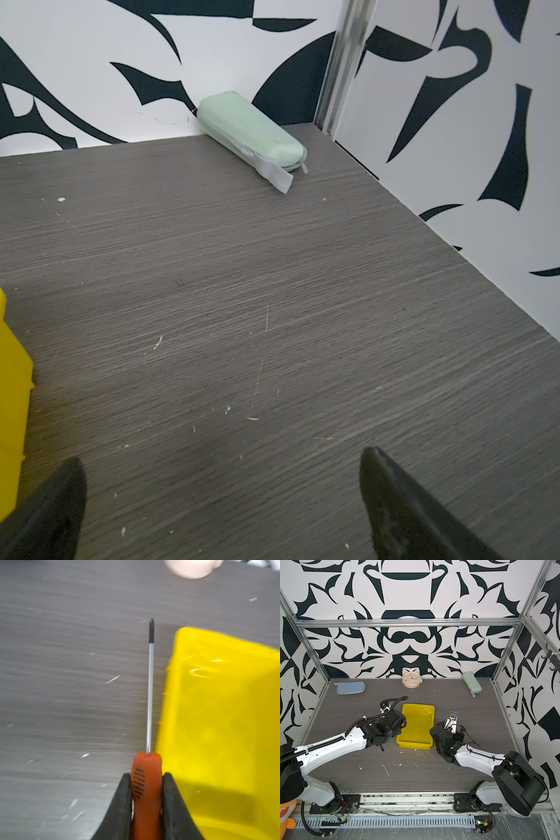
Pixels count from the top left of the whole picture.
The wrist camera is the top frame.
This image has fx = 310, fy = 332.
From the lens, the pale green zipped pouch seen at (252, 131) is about 39.8cm away.
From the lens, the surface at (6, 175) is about 32.5cm away.
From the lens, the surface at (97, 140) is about 40.9cm away.
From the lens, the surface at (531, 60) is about 33.9cm away.
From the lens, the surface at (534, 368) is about 29.3cm away.
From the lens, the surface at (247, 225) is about 33.8cm away.
